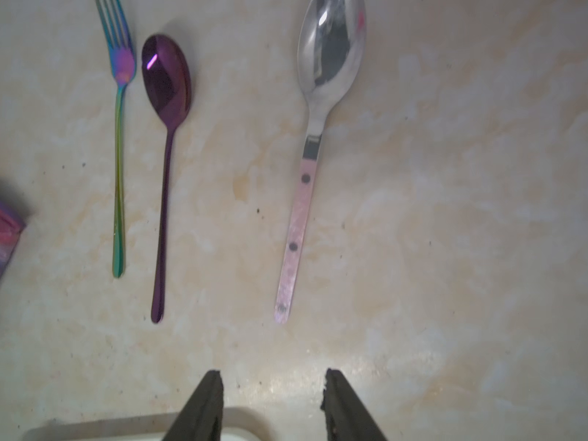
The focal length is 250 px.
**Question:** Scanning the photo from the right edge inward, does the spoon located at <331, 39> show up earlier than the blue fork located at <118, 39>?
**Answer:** Yes

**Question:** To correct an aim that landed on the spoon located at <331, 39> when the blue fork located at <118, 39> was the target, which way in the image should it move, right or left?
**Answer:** Left

